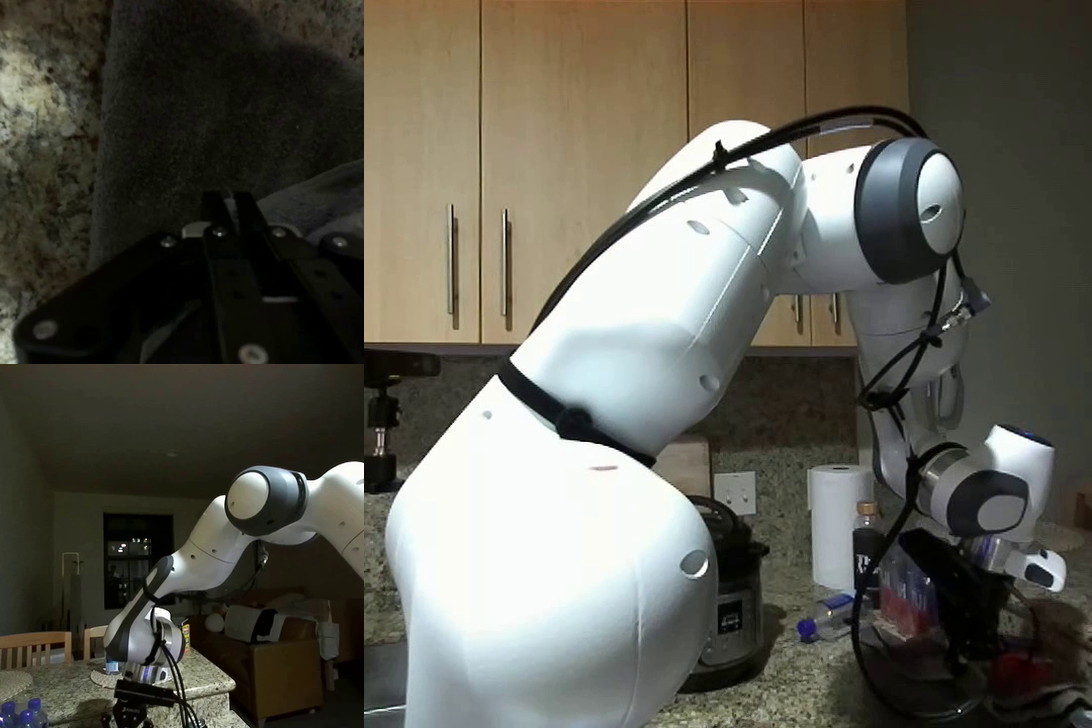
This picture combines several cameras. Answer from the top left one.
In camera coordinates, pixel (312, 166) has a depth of 272 millimeters.
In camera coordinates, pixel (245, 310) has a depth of 83 millimeters.
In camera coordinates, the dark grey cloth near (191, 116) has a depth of 241 millimeters.
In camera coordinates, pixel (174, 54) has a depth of 231 millimeters.
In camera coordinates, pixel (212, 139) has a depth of 248 millimeters.
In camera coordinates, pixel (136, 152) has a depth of 230 millimeters.
